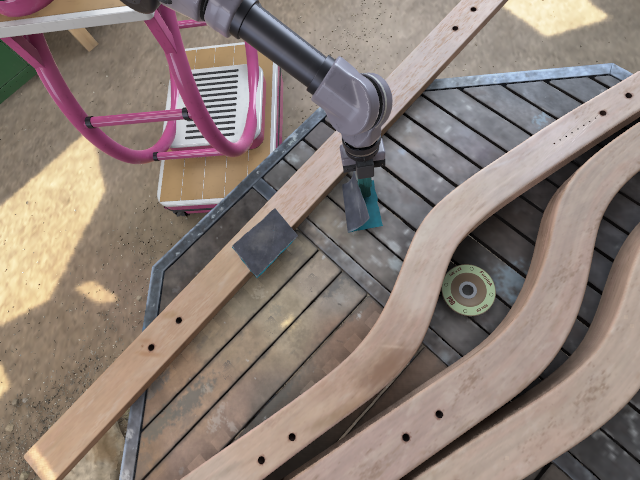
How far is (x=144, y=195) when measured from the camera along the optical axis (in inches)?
71.04

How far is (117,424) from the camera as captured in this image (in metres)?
1.493

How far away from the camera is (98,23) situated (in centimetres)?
79.1

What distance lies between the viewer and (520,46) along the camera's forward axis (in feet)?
5.838

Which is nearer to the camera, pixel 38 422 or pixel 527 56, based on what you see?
pixel 38 422

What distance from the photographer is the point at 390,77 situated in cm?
88.9

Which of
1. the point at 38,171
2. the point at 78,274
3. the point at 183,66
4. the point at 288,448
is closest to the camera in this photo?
the point at 288,448

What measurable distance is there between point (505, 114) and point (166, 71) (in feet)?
5.871

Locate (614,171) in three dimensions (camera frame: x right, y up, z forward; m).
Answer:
(0.549, 0.128, 0.710)

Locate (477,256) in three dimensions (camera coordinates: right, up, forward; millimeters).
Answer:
(318, -33, 771)

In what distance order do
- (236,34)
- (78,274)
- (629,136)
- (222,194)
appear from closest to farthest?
(236,34), (629,136), (222,194), (78,274)

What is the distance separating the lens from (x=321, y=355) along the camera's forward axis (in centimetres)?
75.3

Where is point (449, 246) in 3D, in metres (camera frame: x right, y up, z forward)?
(0.241, -0.012, 0.709)

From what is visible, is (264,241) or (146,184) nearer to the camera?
(264,241)

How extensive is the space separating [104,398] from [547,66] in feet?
6.804

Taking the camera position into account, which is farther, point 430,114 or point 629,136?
point 430,114

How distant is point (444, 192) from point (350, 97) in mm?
348

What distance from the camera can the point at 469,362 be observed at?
0.647 m

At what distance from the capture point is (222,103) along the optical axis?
1569 mm

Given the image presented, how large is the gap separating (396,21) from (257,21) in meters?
1.645

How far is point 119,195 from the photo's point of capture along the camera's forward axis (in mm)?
1821

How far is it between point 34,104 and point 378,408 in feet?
7.783

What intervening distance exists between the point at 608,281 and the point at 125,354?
0.950 meters
